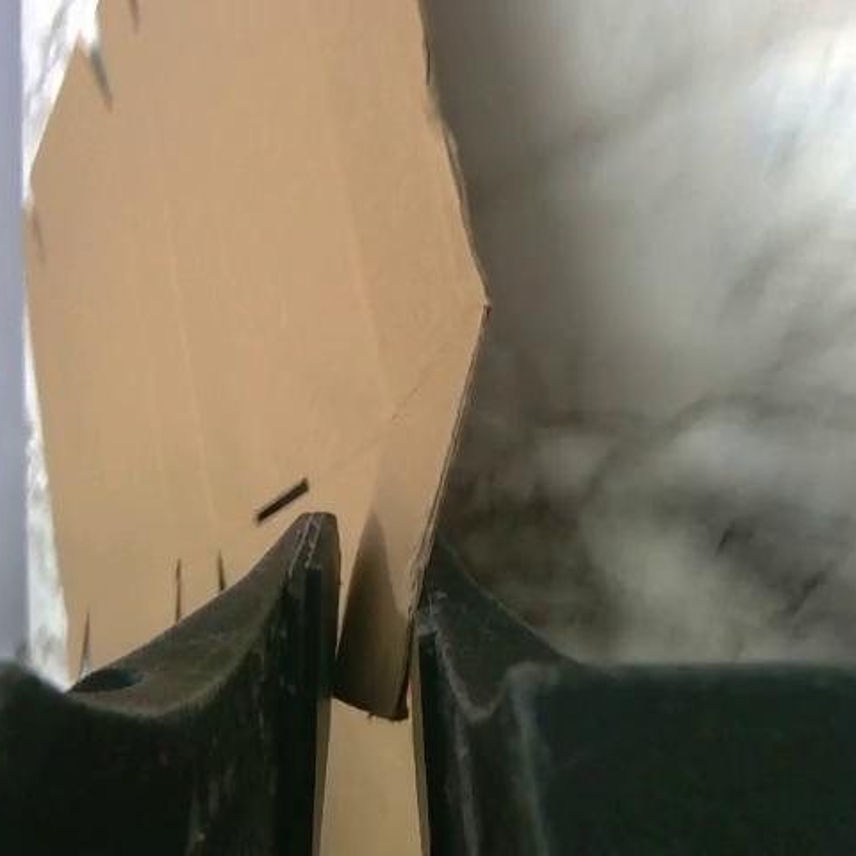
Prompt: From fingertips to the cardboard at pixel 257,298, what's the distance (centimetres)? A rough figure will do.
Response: 13 cm

